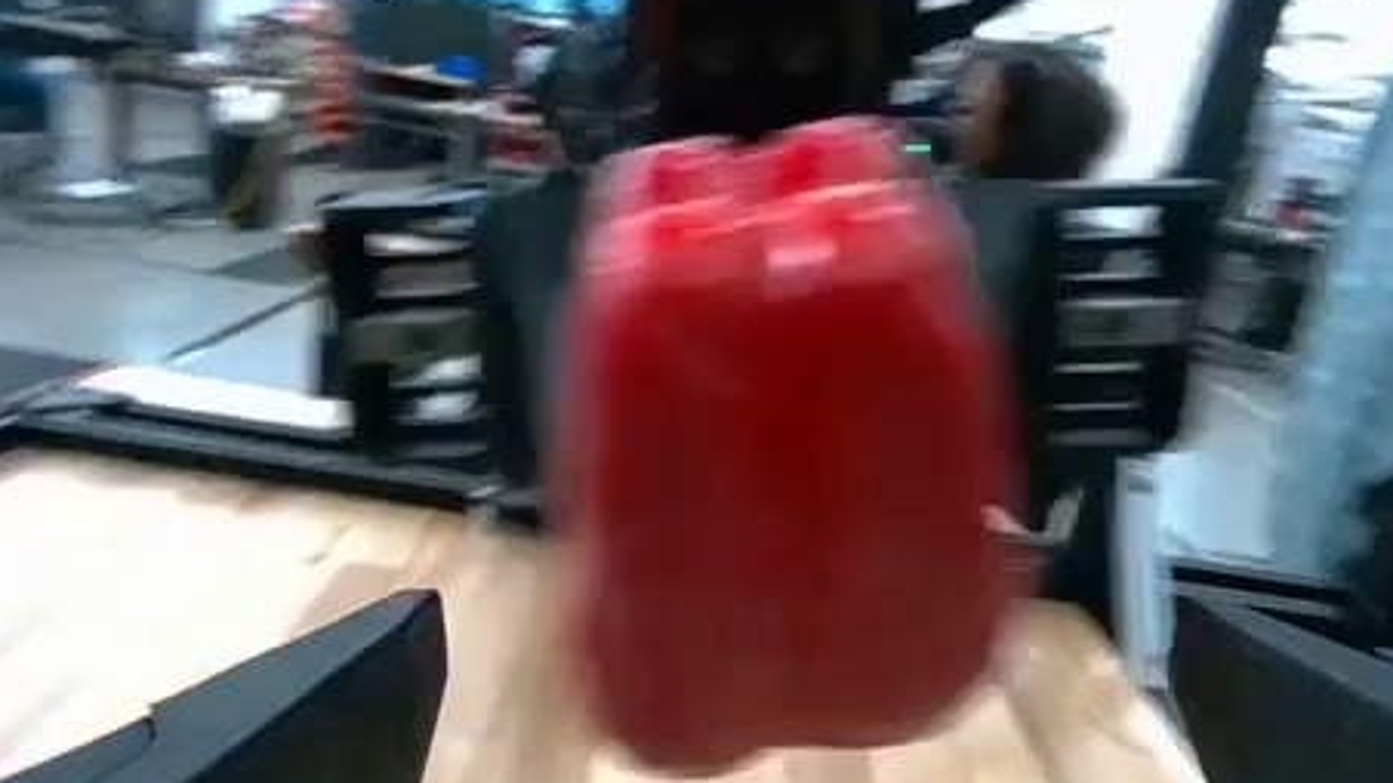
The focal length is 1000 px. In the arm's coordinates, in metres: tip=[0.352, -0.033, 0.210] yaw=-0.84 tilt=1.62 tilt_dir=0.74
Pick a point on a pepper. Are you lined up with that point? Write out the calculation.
Pepper: pixel (796, 436)
Spot straight below the gripper: (831, 644)
Offset right in the image ~ -0.008 m
Offset up in the image ~ 0.003 m
Image right, in the arm's axes = (cos(yaw), sin(yaw)) = (cos(-0.84), sin(-0.84)) = (0.667, -0.745)
Image up, in the arm's axes = (-sin(yaw), cos(yaw)) = (0.745, 0.667)
Move = offset right * image right + offset up * image up = -0.008 * (0.667, -0.745) + 0.003 * (0.745, 0.667) = (-0.003, 0.008) m
New position = tip + move = (0.352, -0.033) + (-0.003, 0.008) = (0.349, -0.025) m
Distance to move = sqrt((-0.003)**2 + 0.008**2) = 0.009 m
Lined up (within 0.02 m)? 0.009 < 0.02, so yes
